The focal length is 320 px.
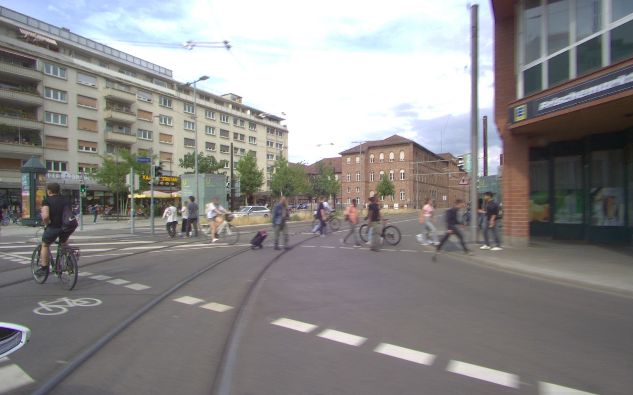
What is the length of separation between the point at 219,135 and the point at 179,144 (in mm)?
8758

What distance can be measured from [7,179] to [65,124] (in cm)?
880

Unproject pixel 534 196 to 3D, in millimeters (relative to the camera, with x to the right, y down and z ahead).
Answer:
(8810, -279, 13106)

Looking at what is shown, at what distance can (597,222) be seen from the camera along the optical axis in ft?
34.8

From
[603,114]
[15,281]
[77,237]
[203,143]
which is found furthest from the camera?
[203,143]

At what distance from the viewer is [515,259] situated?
28.5 ft

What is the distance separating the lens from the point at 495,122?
35.8 ft

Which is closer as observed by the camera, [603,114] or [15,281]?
[15,281]

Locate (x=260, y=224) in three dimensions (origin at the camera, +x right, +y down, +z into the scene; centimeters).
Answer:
(-396, 145, 2261)

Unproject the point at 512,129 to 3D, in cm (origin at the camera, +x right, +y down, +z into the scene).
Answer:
(589, -213, 973)

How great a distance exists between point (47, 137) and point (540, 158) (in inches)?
1893

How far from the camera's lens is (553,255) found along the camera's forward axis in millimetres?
9220

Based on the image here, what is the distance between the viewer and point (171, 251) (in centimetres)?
1035

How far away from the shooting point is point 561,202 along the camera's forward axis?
11.9 meters

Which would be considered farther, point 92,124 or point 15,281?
point 92,124

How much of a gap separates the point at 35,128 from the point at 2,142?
3596 mm

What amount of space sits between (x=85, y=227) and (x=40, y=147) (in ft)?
136

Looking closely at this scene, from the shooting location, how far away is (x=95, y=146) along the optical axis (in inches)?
1670

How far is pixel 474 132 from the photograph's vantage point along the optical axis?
11.7m

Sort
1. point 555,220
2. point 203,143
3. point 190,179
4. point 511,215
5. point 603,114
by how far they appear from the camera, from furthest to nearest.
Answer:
point 203,143
point 190,179
point 555,220
point 511,215
point 603,114

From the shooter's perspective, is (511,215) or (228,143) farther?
(228,143)

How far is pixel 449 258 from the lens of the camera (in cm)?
964

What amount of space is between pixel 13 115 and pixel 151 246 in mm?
36744
